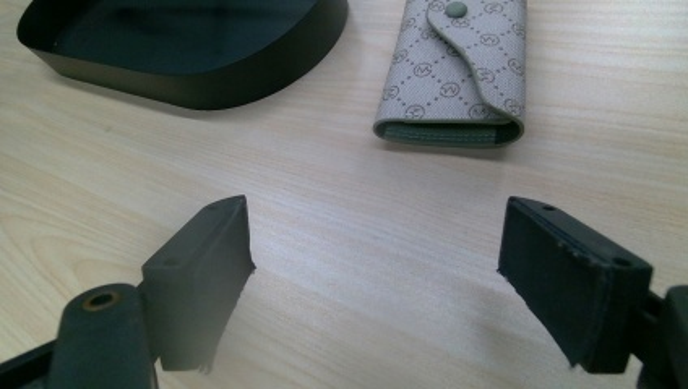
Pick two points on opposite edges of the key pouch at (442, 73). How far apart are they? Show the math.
Actual size: about 6.0 cm
Edge pixels: (388, 73), (524, 73)
Apparent size = 524 - 388 = 136 px
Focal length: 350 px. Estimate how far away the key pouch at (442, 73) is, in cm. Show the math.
Distance from the camera = focal length * actual size / apparent size = 350 * 6.0 / 136 = 15.4 cm
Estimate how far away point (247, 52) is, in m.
0.24
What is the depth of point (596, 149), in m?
0.15
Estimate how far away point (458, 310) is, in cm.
13.0
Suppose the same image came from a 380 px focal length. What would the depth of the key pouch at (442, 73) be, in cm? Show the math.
Distance from the camera = focal length * actual size / apparent size = 380 * 6.0 / 136 = 16.8 cm
